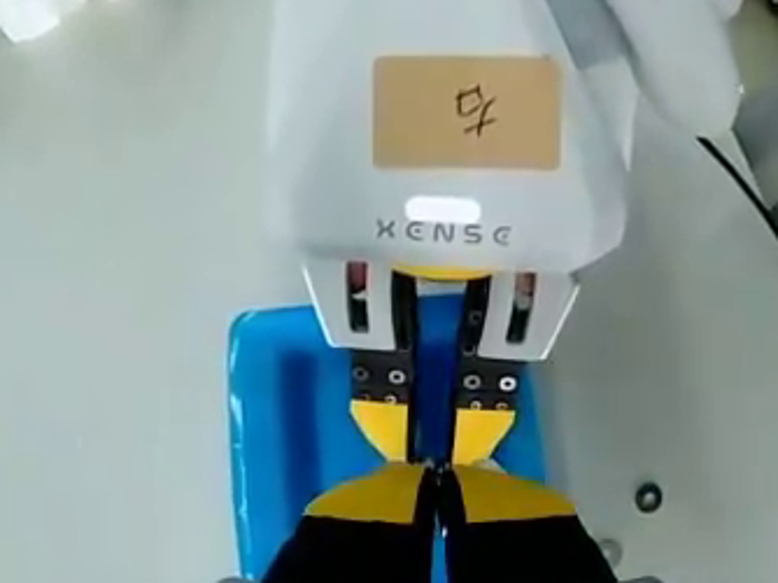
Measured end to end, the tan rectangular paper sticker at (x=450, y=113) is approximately 25 mm.
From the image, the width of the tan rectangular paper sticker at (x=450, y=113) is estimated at 15 mm.
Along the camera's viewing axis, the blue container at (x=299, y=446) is 216 mm out.
